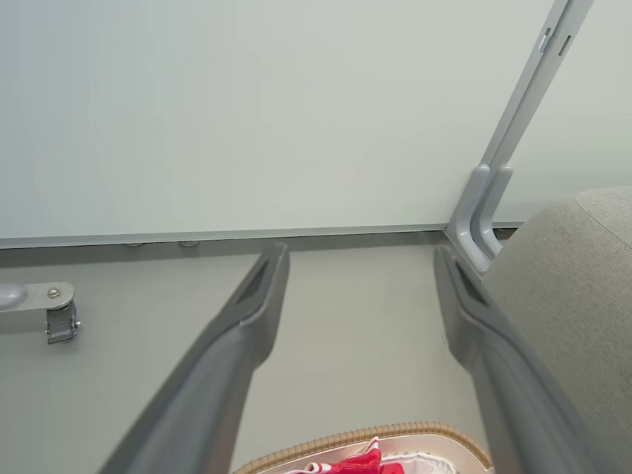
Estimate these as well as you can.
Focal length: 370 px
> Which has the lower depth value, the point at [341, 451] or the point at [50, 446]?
point at [341, 451]
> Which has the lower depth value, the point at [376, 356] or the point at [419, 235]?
point at [376, 356]
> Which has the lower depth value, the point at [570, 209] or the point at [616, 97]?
point at [570, 209]
